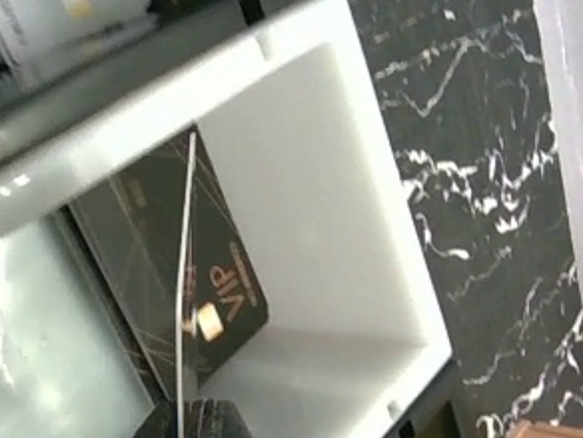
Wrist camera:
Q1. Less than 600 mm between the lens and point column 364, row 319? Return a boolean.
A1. True

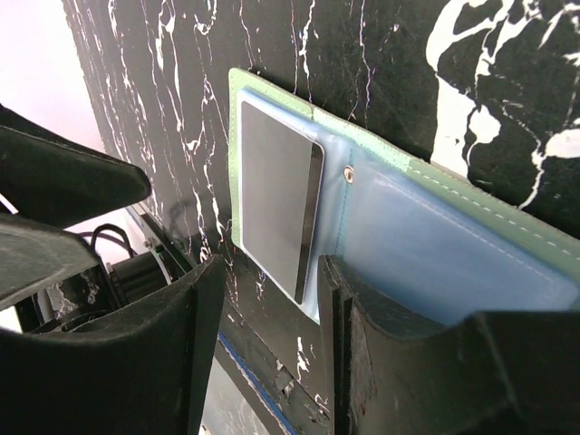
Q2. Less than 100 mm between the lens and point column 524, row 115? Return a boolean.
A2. True

